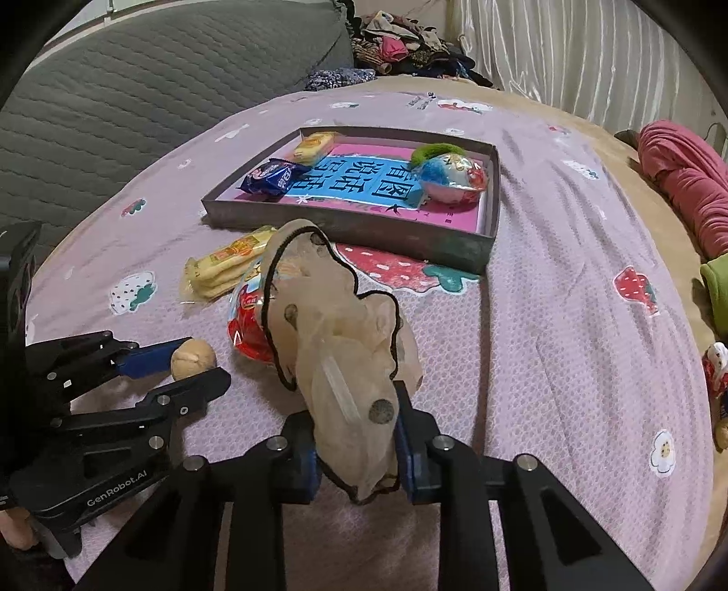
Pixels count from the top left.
Does pixel (x=550, y=249) lie farther from the camera than pixel (x=197, y=365)? yes
Does pixel (x=303, y=88) lie farther from the camera than pixel (x=176, y=341)? yes
Does pixel (x=513, y=447) lie farther from the camera than pixel (x=376, y=362)? yes
